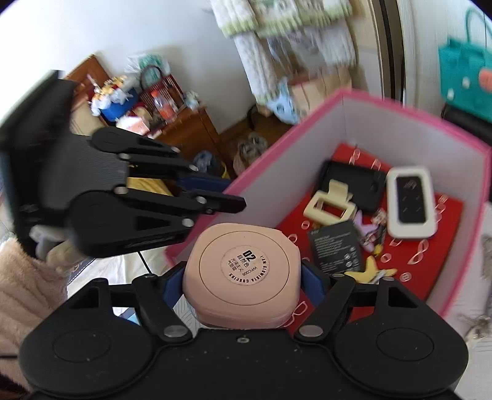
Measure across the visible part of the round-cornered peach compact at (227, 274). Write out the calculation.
Actual size ≈ 6.3 cm
Edge pixels: (185, 270), (300, 283)
Size in pixels = √((300 - 185)² + (283 - 270)²) = 116 px
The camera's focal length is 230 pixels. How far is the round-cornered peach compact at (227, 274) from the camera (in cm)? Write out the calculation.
Distance = focal length · actual size / size in pixels = 230 · 6.3 / 116 = 12.5 cm
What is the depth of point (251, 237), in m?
0.14
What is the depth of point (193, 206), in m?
0.17
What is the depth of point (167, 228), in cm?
14.8
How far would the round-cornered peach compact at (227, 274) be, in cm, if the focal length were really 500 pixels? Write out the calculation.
Distance = focal length · actual size / size in pixels = 500 · 6.3 / 116 = 27.2 cm
